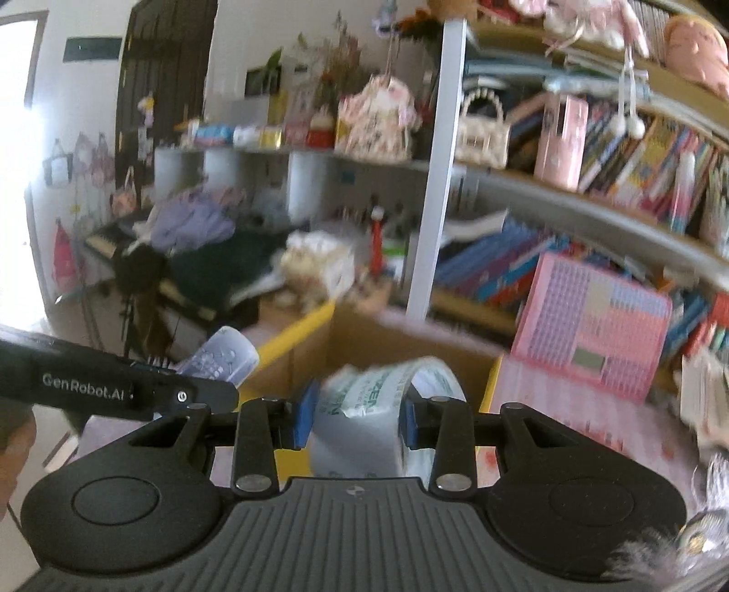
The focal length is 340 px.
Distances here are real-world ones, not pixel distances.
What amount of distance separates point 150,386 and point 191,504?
0.09 meters

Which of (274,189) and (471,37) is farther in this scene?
(274,189)

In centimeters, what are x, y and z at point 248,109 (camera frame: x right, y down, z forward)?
(-38.8, -72.5, 108.3)

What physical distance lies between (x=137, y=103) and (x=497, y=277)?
7.401ft

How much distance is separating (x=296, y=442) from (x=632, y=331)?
68.1 cm

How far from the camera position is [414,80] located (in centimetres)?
72.3

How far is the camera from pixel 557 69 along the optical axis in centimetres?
41.9

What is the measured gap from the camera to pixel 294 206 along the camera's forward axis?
2.963 ft

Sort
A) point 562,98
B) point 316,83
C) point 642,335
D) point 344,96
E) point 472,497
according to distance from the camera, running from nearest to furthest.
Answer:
point 472,497 → point 562,98 → point 642,335 → point 344,96 → point 316,83

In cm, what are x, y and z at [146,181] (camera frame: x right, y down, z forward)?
(-124.8, -74.2, 170.9)

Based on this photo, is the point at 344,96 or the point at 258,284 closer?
the point at 258,284

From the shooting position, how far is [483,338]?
659 mm

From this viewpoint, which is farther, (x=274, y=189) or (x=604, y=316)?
(x=274, y=189)

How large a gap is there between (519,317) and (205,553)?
68.2 cm

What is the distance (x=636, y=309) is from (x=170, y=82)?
214.1 centimetres

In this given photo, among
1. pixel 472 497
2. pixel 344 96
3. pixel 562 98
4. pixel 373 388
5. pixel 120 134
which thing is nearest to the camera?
pixel 472 497

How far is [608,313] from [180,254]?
2.920 feet

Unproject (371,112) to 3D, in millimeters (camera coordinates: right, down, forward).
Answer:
(38, -383, 606)

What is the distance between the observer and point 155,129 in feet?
5.02

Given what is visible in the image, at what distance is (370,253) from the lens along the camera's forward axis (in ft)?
2.49

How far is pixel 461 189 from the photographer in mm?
828

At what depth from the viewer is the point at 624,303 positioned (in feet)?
1.64

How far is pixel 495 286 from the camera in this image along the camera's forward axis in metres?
0.69
